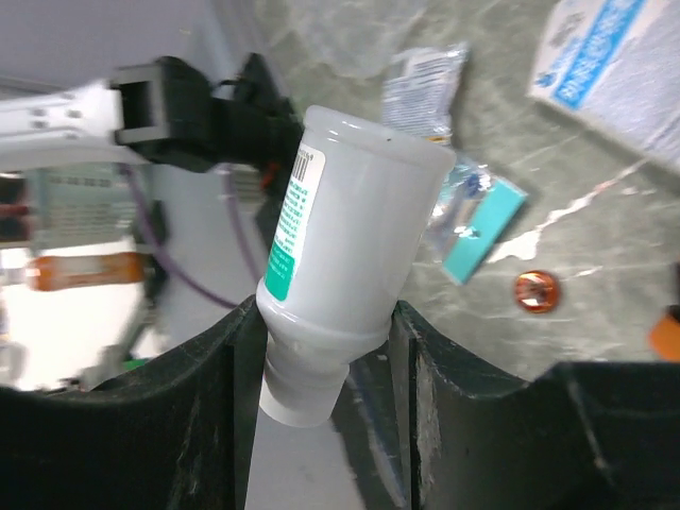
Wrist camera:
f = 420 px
The white bottle — depth? No need to be exact.
roughly 4 inches
Exceeds 0.94 inches in width: the white bottle?
yes
